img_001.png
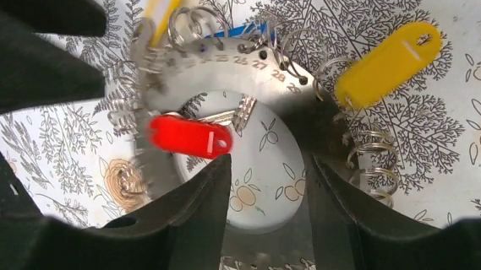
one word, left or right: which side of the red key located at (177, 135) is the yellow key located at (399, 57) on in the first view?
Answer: right
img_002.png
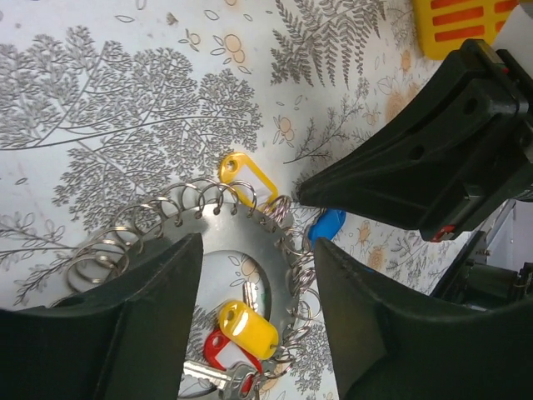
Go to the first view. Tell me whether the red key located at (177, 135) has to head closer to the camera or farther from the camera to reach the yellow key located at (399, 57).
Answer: closer
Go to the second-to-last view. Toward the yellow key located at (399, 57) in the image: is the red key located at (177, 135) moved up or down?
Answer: up
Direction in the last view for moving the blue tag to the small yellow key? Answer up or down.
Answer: down
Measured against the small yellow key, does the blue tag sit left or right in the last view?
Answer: right
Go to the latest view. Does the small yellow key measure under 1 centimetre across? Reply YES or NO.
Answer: NO.
